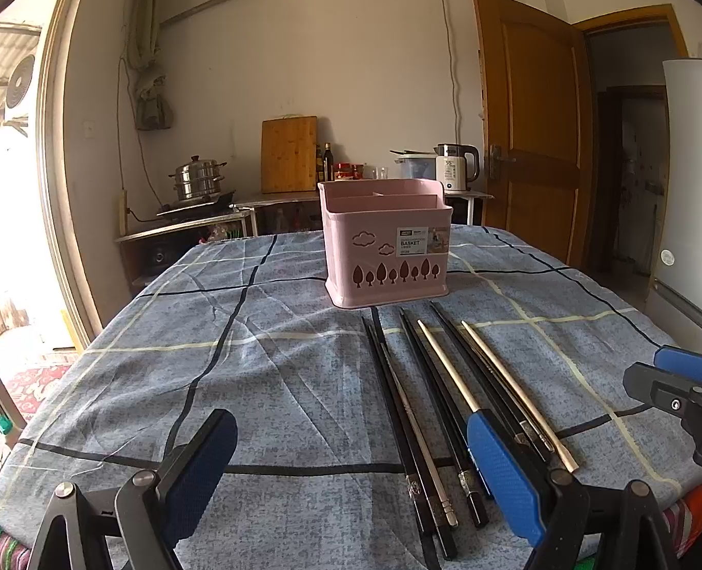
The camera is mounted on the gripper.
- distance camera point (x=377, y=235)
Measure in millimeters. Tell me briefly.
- Approximately 344 millimetres.
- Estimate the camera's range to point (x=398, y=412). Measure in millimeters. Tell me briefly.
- Around 205 millimetres.
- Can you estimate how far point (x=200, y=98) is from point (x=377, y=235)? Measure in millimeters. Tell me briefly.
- Around 1823 millimetres.
